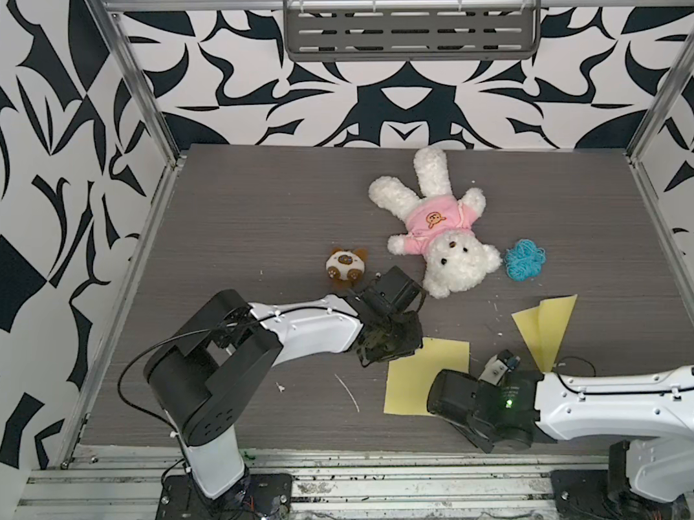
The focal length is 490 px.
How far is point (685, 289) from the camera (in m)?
1.038
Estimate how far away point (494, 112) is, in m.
1.189
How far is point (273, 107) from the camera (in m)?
1.168
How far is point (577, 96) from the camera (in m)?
1.150
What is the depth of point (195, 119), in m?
1.184
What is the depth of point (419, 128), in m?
1.217
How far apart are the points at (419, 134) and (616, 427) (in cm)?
83.6
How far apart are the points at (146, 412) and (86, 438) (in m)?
0.459
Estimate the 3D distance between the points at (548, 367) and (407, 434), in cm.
27.7
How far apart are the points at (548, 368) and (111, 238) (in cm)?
89.6
